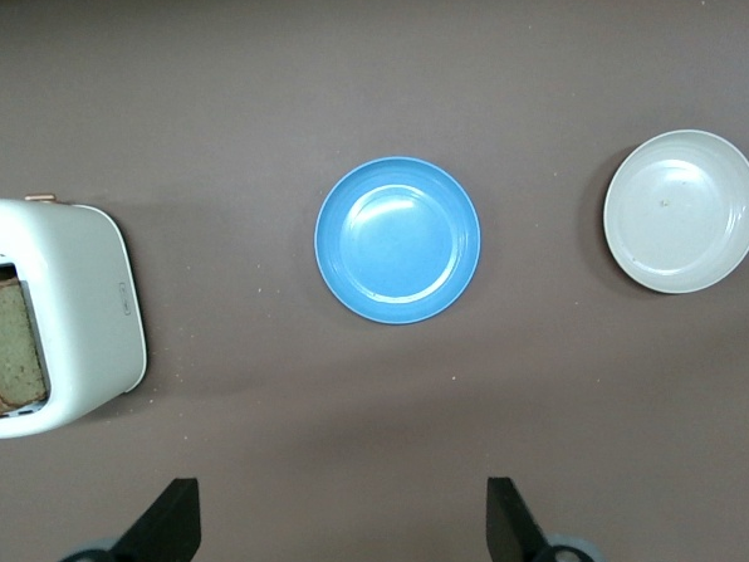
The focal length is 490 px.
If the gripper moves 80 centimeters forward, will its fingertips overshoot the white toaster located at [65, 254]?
yes
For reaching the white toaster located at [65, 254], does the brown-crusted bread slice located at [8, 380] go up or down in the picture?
up
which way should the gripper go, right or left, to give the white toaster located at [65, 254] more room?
right
